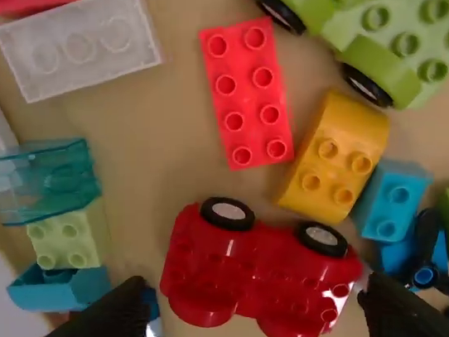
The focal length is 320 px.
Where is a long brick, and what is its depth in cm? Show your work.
Pixel: (248, 97)
Edges: (234, 25), (263, 164)
Span in the image = √((263 - 234)² + (164 - 25)²) = 142 px
Actual span ≈ 6.2 cm
Distance = focal length × actual span / span in the image = 320 × 6.2 / 142 = 14.0 cm
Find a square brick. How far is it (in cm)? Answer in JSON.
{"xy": [68, 233], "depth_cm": 16.0}
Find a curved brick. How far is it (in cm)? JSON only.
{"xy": [332, 156], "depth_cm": 14.2}
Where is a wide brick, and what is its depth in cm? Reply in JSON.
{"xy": [79, 42], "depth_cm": 13.7}
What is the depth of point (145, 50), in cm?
13.7
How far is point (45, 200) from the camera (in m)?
0.149
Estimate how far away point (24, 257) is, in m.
0.185
